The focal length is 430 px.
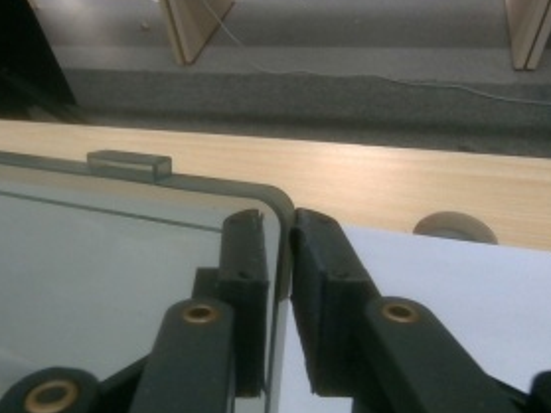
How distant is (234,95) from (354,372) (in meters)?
1.48

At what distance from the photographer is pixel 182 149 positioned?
1.205 ft

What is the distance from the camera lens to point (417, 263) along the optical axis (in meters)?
0.25

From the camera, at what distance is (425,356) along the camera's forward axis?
5.7 cm

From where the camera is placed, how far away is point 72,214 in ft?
0.49

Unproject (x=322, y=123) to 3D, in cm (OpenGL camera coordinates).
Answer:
(14.3, 25.4, -134.3)

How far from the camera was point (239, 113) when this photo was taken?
1415 millimetres

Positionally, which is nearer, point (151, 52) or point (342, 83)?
point (342, 83)

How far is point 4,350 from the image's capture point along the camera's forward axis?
0.16 meters

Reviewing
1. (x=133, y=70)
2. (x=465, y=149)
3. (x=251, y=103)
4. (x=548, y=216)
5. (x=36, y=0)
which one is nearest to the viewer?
(x=548, y=216)

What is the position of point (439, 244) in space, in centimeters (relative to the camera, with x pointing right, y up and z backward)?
(9.3, -2.2, -25.4)

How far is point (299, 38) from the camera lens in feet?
5.51

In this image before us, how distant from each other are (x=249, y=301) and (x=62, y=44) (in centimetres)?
218.2

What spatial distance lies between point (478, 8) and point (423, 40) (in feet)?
0.98

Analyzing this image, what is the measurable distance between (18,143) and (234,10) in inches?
66.52

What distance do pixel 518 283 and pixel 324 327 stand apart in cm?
20.0

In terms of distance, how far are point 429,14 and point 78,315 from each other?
1.85 meters

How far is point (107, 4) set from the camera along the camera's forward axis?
2073 millimetres

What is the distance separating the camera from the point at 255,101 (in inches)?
56.99

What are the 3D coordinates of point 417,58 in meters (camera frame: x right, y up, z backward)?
(0.479, 0.503, -1.513)

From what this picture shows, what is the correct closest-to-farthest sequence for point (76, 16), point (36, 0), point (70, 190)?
point (70, 190)
point (76, 16)
point (36, 0)

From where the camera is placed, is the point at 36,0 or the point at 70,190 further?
the point at 36,0

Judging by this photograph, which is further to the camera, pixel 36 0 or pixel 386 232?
pixel 36 0
